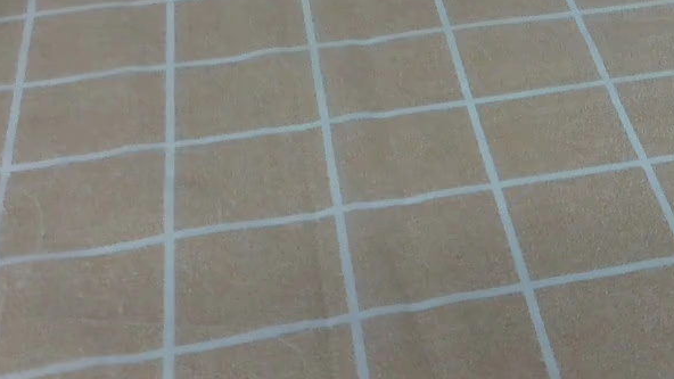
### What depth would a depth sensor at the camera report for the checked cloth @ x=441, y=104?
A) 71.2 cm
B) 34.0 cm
B

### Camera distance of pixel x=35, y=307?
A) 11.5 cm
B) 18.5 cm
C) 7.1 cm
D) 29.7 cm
D

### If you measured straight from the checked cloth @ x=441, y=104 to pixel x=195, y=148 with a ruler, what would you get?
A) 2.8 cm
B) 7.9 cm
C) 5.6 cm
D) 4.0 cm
B

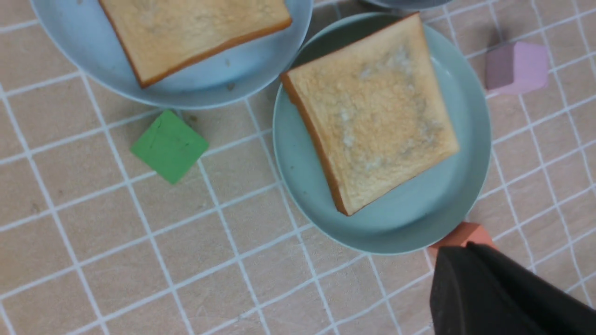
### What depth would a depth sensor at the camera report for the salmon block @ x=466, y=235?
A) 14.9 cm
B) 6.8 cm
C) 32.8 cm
C

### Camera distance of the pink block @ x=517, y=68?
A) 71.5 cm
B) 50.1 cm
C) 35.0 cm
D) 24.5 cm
C

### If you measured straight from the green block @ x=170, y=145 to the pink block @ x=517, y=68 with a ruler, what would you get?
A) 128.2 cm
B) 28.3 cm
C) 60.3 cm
B

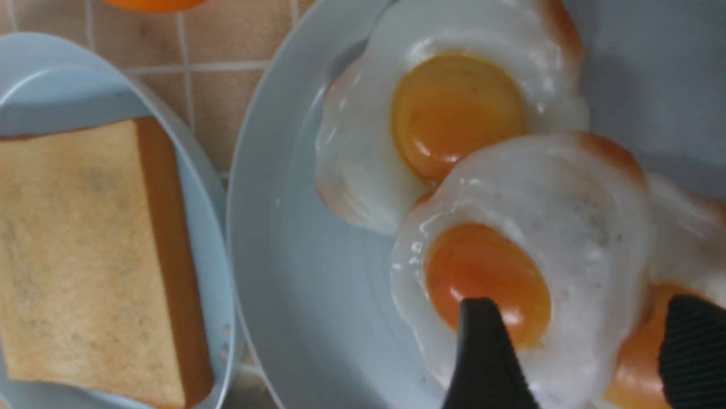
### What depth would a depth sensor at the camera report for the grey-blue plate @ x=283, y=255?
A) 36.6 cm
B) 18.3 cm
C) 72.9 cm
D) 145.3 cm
B

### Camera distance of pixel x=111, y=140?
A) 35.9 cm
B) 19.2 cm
B

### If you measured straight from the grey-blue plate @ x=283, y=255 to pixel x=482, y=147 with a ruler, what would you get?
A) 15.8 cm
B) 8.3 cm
B

